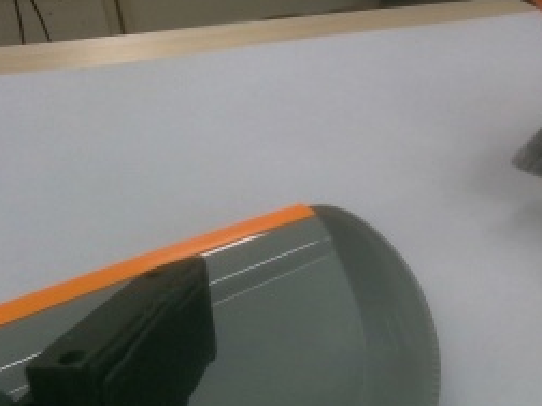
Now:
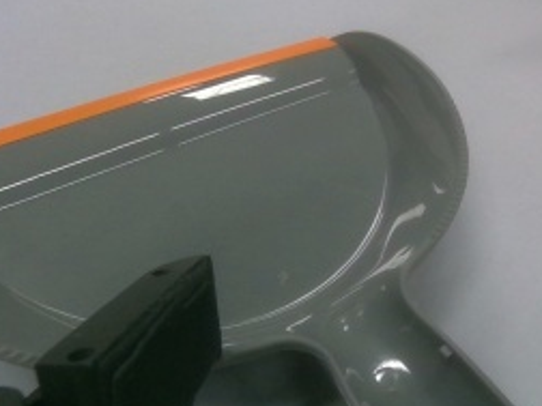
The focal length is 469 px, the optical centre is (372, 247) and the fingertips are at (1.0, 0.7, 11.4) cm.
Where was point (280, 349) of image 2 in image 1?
out of view
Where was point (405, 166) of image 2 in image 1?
[381, 351]
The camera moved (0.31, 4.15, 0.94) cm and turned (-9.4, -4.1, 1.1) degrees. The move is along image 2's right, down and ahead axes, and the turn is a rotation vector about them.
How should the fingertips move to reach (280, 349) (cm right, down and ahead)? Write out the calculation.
Match in image 1: out of view, so can't triangulate
Depth by eye ≈ 13.5 cm
Right of the camera = (x - centre x) × depth / focal length = (280 - 372) × 13.5 / 469 = -2.6 cm
Down from the camera = (y - centre y) × depth / focal length = (349 - 247) × 13.5 / 469 = 2.9 cm
Offset = (right, down, depth) - fingertips = (-2.6, 2.9, 13.5) - (1.0, 0.7, 11.4) = (-3.6, 2.2, 2.1) cm
Is that point where the fingertips would close? no
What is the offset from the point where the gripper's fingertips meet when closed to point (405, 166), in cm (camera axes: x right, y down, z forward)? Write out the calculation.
Match in image 1: (381, 351)
Lens distortion: small
With the camera's turn undone = (381, 351) rotated by (9.4, 4.1, -1.1) degrees = (415, 272)
Shift in y = 272 - 166 = 106 px
Pixels from centre = 272 - 247 = 25 px
Depth = (focal length × move down - pixels from centre × move ahead) / shift = (469 × 4.15 - 25 × 0.94) / 106 = (1946.35 - 23.5) / 106 = 1922.85 / 106 = 18.1 cm
Right of the camera = (x - centre x) × depth / focal length = (405 - 372) × 18.1 / 469 = 1.3 cm
Down from the camera = (y - centre y) × depth / focal length = (166 - 247) × 18.1 / 469 = -3.1 cm
Offset = (right, down, depth) - fingertips = (1.3, -3.1, 18.1) - (1.0, 0.7, 11.4) = (0.3, -3.8, 6.7) cm
Is that point where the fingertips would close? no
